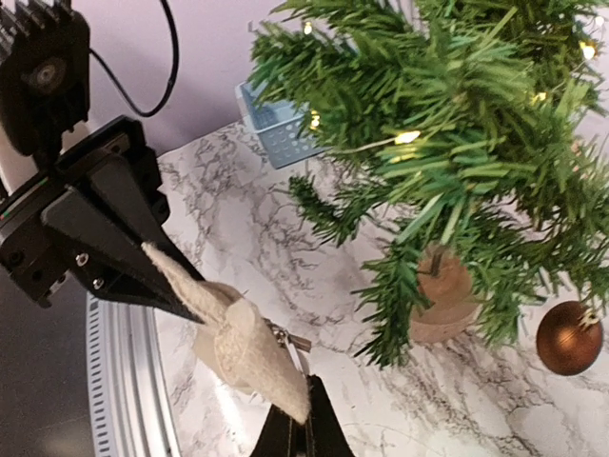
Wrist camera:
Say the depth of the spot at x=34, y=386. Tell me briefly. Answer: 35.7 centimetres from the camera.
Camera-to-spot at x=478, y=157 range? Tell me briefly. Answer: The camera is 8.7 centimetres from the spot at x=478, y=157.
For the log: distance between the spot at x=34, y=386 and the spot at x=246, y=178? Tell me briefly. Answer: About 49.8 centimetres, straight-line.
Which one's further back, the spot at x=484, y=131 or the spot at x=175, y=445? Tell me briefly. Answer: The spot at x=175, y=445, it's more distant.
